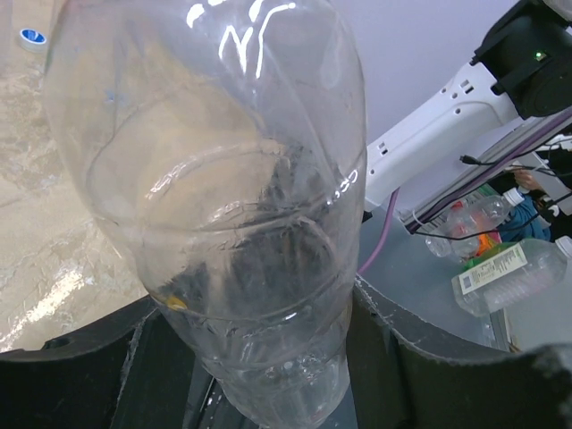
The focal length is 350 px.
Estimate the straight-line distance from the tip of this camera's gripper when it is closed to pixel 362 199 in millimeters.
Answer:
307

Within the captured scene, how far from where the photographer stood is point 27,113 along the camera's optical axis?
0.417m

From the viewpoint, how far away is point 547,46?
0.997 ft

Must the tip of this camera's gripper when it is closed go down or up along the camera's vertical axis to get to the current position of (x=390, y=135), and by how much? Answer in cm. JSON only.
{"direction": "up", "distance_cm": 11.8}

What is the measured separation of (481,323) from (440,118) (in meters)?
0.570

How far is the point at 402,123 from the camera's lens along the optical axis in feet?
1.276

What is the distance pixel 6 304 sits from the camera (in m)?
0.302

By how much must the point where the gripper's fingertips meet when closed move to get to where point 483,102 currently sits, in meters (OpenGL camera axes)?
(0.193, 0.136, -0.186)

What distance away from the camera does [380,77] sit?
635 mm

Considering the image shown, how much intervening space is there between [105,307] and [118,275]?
0.125ft

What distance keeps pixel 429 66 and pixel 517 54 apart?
30.5cm

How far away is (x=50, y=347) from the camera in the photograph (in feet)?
0.230

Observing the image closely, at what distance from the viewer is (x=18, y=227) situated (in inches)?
13.46

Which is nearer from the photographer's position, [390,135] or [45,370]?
[45,370]

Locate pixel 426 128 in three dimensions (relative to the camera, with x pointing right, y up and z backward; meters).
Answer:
(0.142, 0.094, -0.365)

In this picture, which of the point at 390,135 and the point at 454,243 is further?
the point at 454,243

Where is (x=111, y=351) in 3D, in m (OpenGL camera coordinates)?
(-0.035, -0.026, -0.066)

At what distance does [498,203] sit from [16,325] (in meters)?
0.778

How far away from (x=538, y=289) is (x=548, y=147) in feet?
0.882

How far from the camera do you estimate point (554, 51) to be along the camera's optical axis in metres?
0.300

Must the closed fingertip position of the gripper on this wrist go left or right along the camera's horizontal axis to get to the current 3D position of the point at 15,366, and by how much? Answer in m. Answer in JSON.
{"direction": "left", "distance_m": 0.026}

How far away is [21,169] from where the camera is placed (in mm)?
375

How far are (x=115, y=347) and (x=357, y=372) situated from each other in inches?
2.69

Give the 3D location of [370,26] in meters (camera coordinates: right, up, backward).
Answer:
(0.133, 0.323, -0.585)

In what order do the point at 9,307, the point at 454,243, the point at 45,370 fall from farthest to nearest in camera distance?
the point at 454,243 → the point at 9,307 → the point at 45,370

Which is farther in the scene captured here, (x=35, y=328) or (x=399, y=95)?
(x=399, y=95)

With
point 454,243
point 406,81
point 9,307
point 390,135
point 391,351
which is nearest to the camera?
point 391,351
